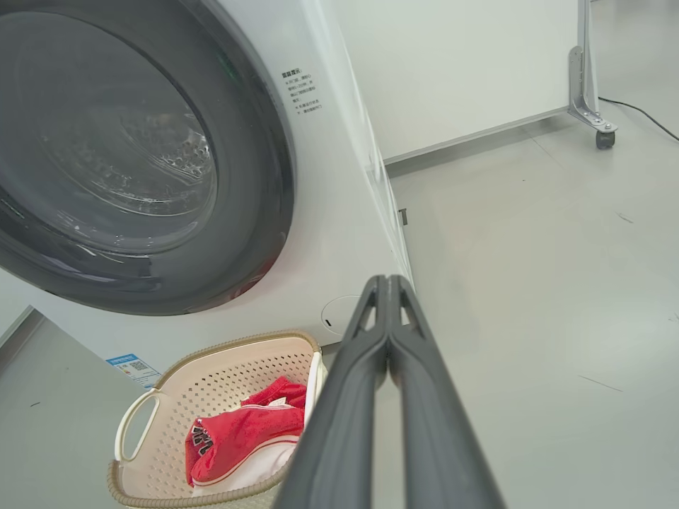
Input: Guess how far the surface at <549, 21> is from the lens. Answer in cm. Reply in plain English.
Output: The surface at <549, 21> has a depth from the camera of 85.2 centimetres.
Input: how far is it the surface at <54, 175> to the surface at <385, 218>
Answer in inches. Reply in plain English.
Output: The direct distance between the surface at <54, 175> and the surface at <385, 218> works out to 18.2 inches.
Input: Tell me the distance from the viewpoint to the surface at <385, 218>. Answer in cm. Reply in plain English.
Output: The range from the camera to the surface at <385, 218> is 52.0 centimetres.
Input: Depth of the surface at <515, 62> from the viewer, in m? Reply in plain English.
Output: The estimated depth of the surface at <515, 62> from the camera is 0.915 metres.
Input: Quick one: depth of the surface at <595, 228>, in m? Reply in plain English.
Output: The camera sees the surface at <595, 228> at a depth of 0.664 metres.
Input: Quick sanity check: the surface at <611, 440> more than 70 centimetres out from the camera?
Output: nope
